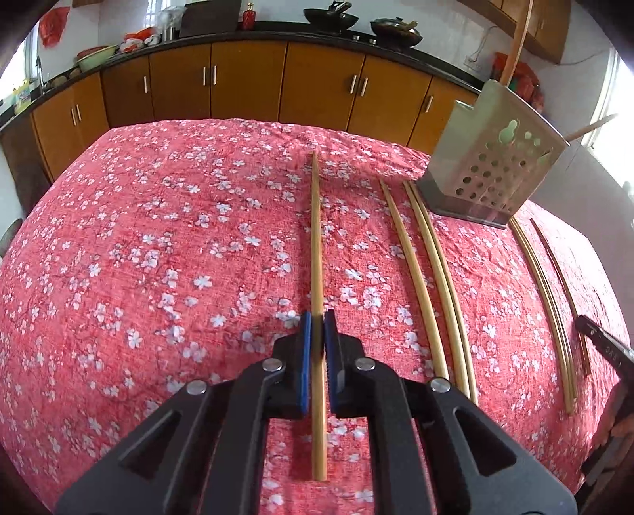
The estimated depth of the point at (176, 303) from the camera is 119 mm.
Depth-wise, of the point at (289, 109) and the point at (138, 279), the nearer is the point at (138, 279).
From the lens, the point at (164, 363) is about 98 mm away.
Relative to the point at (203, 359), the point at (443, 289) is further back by 47 mm.
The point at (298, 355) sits 81 mm from the camera.
